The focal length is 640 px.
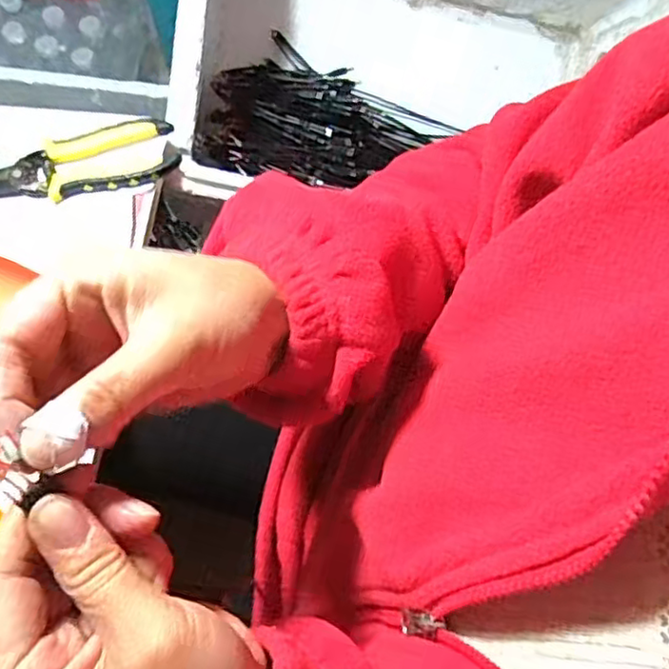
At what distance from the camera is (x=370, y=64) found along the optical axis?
0.789 metres

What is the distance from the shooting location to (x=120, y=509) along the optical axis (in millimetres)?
227

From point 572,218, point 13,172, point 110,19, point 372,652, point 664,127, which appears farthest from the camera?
point 110,19

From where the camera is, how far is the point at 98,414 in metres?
0.216

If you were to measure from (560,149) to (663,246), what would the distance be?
3.07 inches

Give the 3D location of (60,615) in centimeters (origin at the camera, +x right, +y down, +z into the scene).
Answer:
(-9.1, 9.3, 22.0)

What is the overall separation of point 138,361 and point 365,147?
0.529m

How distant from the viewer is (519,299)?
267 millimetres

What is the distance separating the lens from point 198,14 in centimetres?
55.4

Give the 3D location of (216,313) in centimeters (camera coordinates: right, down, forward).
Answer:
(-4.4, -0.8, 24.6)

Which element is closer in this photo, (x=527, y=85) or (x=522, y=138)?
(x=522, y=138)

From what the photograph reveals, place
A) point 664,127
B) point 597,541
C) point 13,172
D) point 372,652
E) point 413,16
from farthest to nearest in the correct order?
point 413,16 > point 13,172 > point 372,652 > point 664,127 > point 597,541

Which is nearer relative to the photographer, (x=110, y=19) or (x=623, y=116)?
(x=623, y=116)

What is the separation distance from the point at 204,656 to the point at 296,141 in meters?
0.551

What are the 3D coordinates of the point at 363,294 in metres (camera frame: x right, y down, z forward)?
(0.013, -0.017, 0.269)

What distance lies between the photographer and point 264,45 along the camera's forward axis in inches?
29.97

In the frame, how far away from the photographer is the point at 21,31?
0.936 metres

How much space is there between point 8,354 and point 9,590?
0.075 meters

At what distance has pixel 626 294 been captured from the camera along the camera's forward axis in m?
0.227

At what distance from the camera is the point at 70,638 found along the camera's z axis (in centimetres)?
21.7

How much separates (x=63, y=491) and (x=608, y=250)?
0.212 meters

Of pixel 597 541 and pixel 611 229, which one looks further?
pixel 611 229

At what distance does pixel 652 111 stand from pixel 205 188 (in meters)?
0.412
